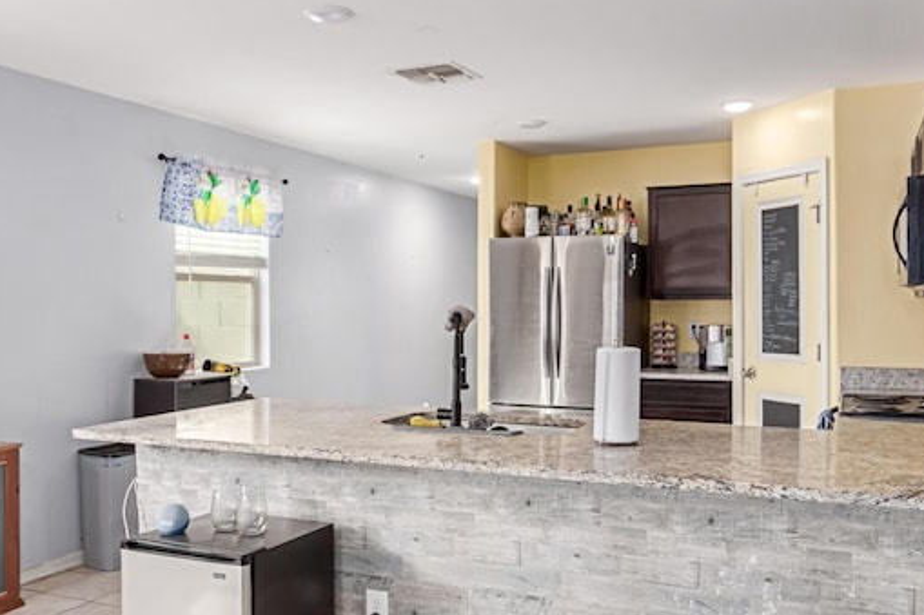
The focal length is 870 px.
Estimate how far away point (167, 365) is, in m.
4.89
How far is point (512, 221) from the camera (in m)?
6.04
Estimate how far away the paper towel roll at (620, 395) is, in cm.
245.9
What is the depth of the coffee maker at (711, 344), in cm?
591.0
